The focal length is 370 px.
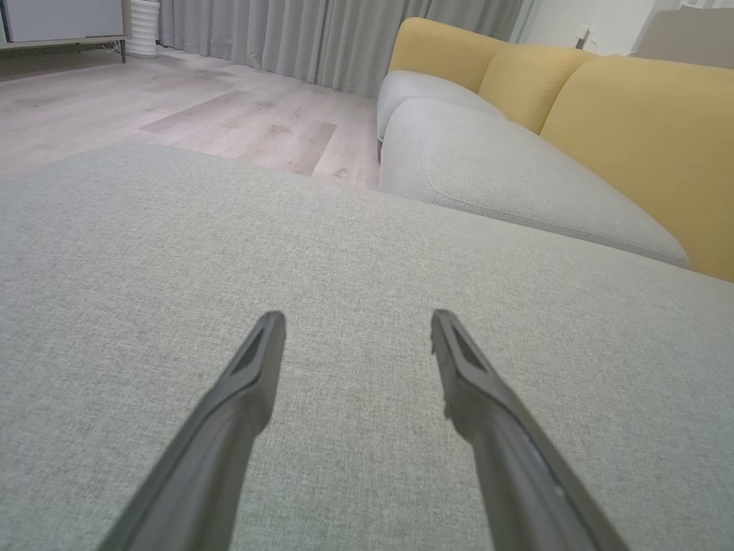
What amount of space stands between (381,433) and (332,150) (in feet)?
5.94

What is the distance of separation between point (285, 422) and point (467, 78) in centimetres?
283.2

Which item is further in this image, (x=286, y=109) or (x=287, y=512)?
(x=286, y=109)

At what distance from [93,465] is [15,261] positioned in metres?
0.16

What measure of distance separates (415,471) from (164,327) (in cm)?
15.2

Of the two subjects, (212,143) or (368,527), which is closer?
(368,527)

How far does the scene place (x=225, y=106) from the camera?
2057 mm

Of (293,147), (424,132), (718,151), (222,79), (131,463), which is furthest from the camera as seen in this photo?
(222,79)

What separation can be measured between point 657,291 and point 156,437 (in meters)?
0.45

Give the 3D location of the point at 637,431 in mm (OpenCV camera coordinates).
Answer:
(161, 93, 217)

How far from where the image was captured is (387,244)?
32.6 centimetres

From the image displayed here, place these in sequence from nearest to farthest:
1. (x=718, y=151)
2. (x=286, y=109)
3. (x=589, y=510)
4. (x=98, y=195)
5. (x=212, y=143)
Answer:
(x=589, y=510), (x=98, y=195), (x=718, y=151), (x=212, y=143), (x=286, y=109)

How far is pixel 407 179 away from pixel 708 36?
1.26m

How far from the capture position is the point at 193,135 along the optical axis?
5.124 feet

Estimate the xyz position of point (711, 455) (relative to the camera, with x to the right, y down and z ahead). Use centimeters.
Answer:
(20.7, 10.8, 21.5)

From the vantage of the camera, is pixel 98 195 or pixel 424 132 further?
pixel 424 132

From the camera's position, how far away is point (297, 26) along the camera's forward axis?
3201 millimetres

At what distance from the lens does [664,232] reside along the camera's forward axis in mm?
743

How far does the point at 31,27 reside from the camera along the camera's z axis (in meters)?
1.64

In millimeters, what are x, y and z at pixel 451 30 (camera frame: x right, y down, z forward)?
(551, -1603, 2483)

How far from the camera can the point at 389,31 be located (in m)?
3.20

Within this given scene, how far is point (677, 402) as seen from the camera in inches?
9.57

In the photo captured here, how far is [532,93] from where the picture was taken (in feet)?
5.50
